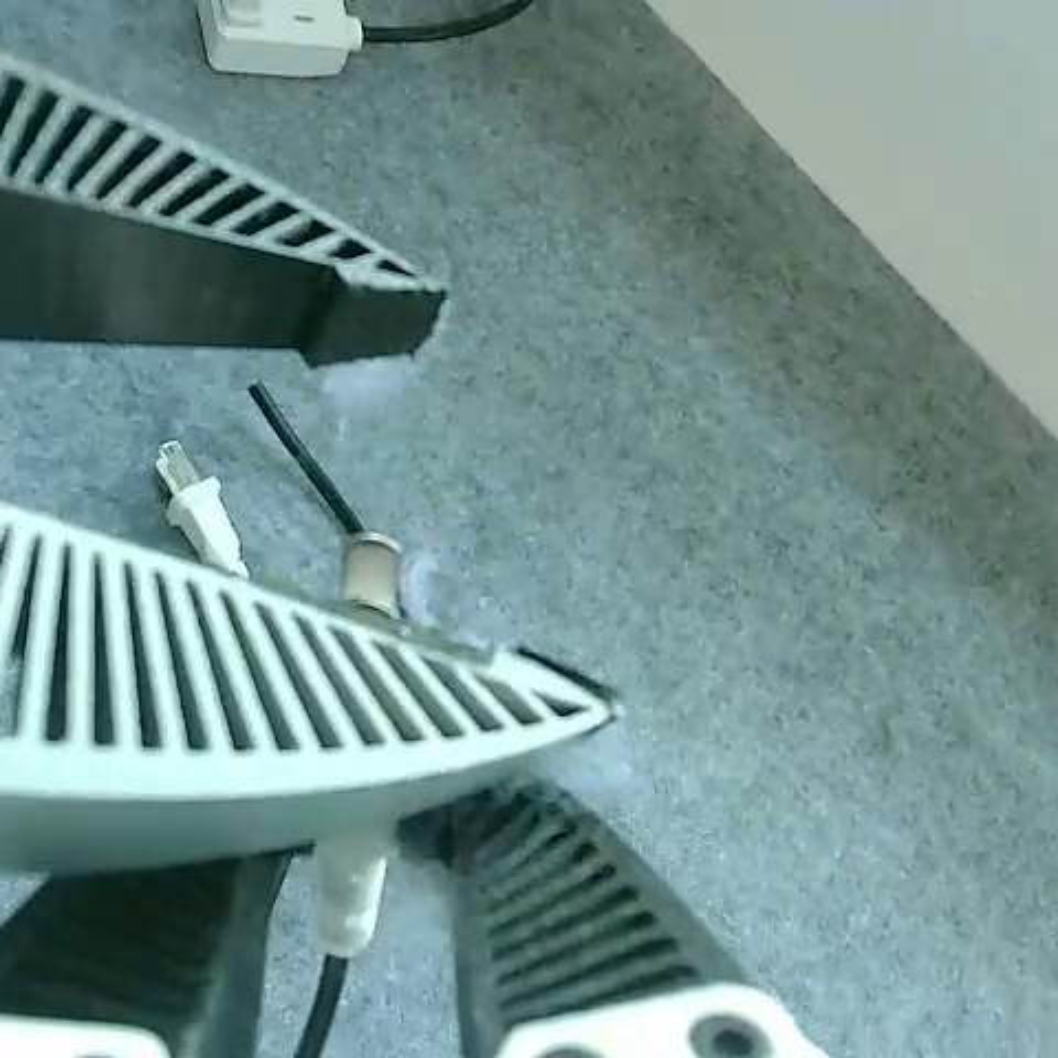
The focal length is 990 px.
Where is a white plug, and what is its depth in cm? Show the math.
Pixel: (285, 38)
Endpoints: (203, 38), (362, 38)
Size in the image = 362 − 203 = 159 px
Actual size ≈ 5.5 cm
Distance = focal length × actual size ÷ size in the image = 990 × 5.5 ÷ 159 = 34.2 cm
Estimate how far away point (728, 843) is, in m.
0.351
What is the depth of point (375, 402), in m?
0.340
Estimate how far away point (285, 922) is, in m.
0.286
